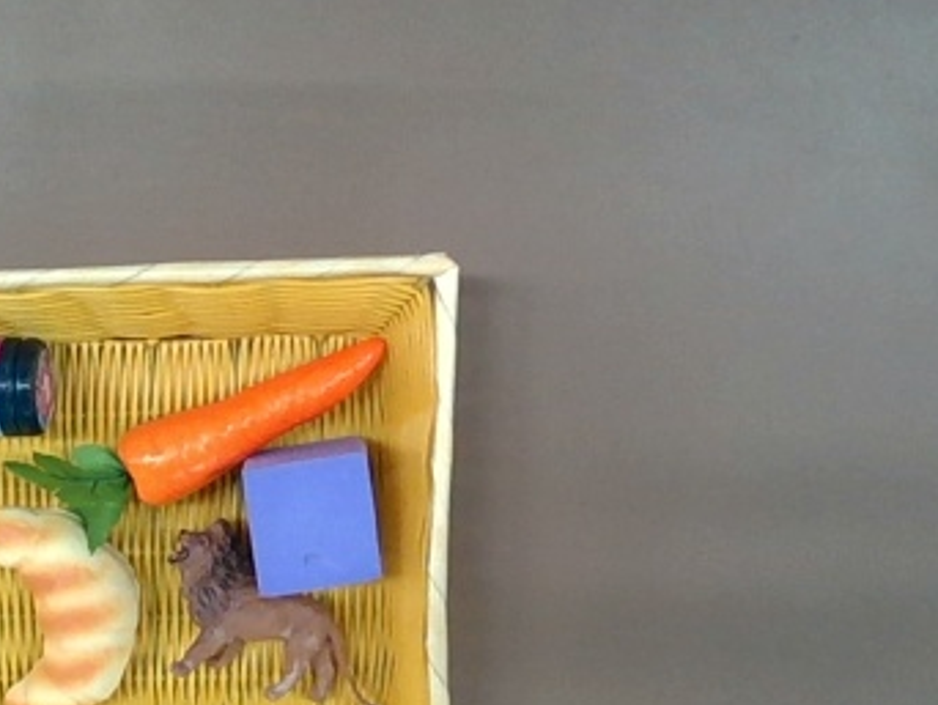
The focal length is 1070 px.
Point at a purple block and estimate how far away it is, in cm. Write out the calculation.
Location: (311, 495)
Edges: (300, 445), (322, 588)
Apparent size = √((322 - 300)² + (588 - 445)²) = 145 px
Actual size ≈ 6.9 cm
Distance = focal length × actual size / apparent size = 1070 × 6.9 / 145 = 50.9 cm
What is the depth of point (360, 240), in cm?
53.9
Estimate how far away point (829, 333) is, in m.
0.55
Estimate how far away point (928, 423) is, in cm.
56.2
